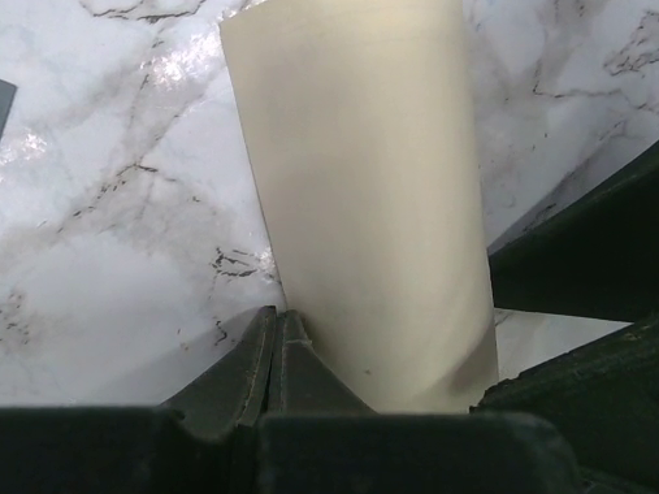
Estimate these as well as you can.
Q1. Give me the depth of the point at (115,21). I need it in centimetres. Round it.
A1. It's about 13 centimetres away.

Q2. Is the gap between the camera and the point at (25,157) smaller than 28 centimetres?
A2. yes

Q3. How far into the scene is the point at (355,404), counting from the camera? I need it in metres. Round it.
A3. About 0.08 metres from the camera.

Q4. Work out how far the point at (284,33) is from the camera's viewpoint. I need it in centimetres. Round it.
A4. Somewhere near 13 centimetres.

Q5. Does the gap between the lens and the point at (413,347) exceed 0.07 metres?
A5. yes

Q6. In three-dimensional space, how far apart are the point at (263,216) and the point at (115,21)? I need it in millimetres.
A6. 63 millimetres

